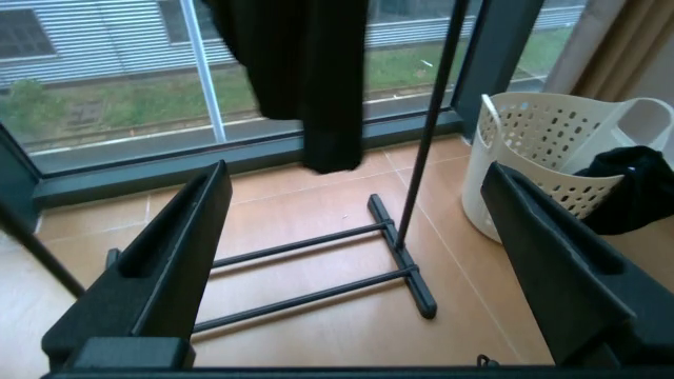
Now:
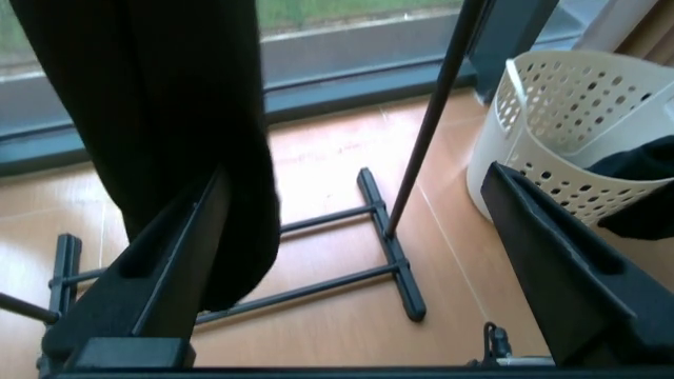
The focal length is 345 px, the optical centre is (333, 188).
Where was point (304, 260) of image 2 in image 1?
[326, 269]
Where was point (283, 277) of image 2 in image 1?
[307, 283]
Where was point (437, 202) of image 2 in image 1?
[439, 223]
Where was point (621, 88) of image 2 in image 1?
[577, 121]
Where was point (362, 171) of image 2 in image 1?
[372, 196]
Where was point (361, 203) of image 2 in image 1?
[372, 222]
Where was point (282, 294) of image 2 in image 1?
[306, 296]
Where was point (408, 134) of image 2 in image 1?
[408, 167]
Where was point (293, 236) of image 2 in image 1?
[314, 250]
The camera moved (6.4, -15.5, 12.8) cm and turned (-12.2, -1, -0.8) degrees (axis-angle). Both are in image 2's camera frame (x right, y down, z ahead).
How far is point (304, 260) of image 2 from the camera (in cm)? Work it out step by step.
In image 1: (326, 269)
Lens distortion: small
Without the rotation = (326, 269) rotated by (12.2, 1, 0.8) degrees = (332, 194)
Shift in y = 194 - 260 = -66 px
Pixels from centre = 194 - 188 = 6 px
Depth = (focal length * move down - pixels from centre * move ahead) / shift = (345 * (-15.5) - 6 * 12.8) / (-66) = (-5347.5 - 76.8) / (-66) = -5424.3 / (-66) = 82.2 cm
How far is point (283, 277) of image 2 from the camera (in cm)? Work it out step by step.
In image 1: (307, 283)
Lens distortion: small
Without the rotation = (307, 283) rotated by (12.2, 1, 0.8) degrees = (313, 207)
Shift in y = 207 - 277 = -70 px
Pixels from centre = 207 - 188 = 19 px
Depth = (focal length * move down - pixels from centre * move ahead) / shift = (345 * (-15.5) - 19 * 12.8) / (-70) = (-5347.5 - 243.2) / (-70) = -5590.7 / (-70) = 79.9 cm
